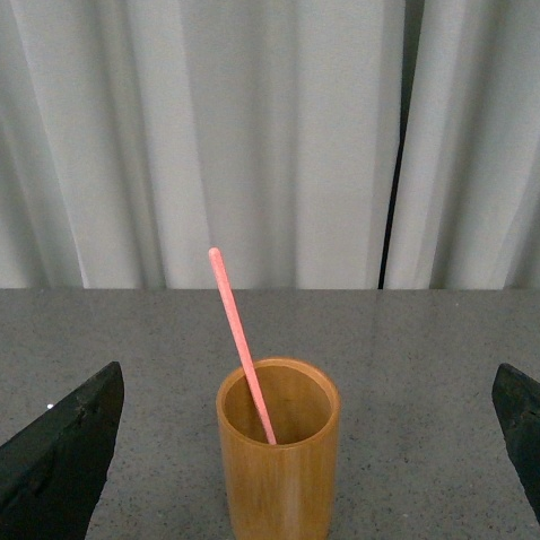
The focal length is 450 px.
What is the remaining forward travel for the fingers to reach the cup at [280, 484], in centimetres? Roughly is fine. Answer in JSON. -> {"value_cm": 10}
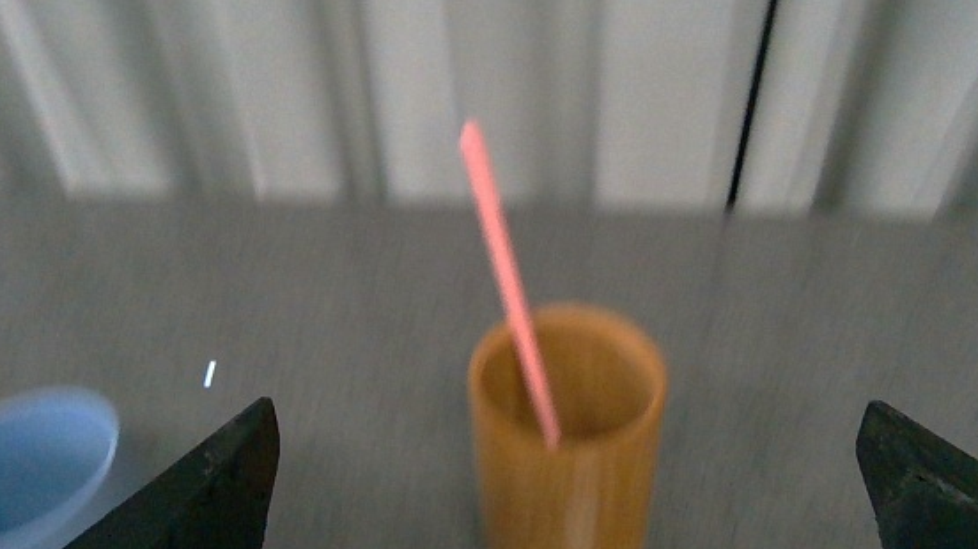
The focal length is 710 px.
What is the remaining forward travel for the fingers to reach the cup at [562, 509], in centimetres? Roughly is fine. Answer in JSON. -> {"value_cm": 12}
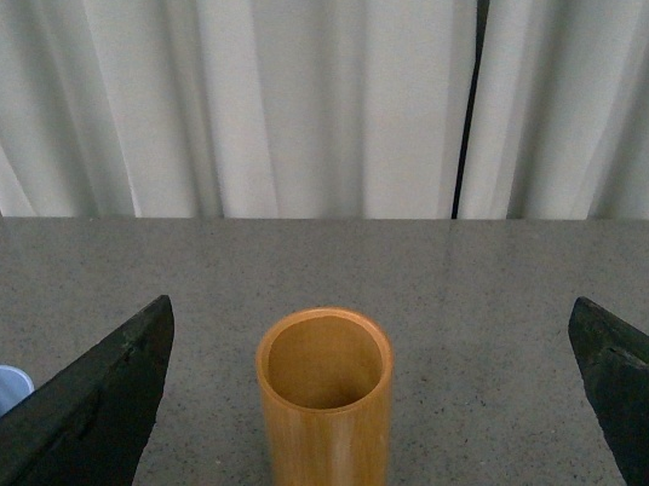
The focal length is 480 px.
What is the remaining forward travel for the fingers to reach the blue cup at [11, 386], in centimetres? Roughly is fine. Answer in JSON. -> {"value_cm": 13}
